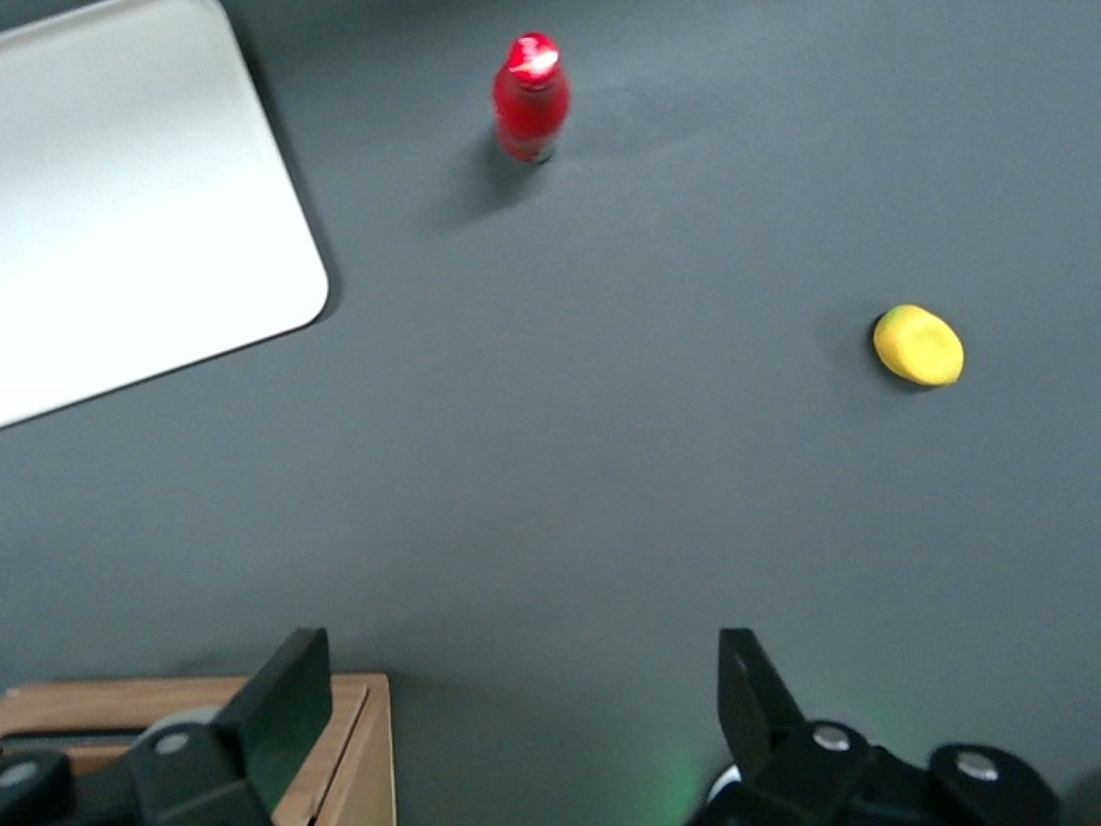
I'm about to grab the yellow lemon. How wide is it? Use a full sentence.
From the image, the width of the yellow lemon is estimated at 56 millimeters.
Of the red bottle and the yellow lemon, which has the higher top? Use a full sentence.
Of the red bottle and the yellow lemon, the red bottle is taller.
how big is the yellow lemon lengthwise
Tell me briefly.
The estimated length of the yellow lemon is 81 millimeters.
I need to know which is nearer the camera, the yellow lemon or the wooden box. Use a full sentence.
For the yellow lemon versus the wooden box, closer to the camera is the wooden box.
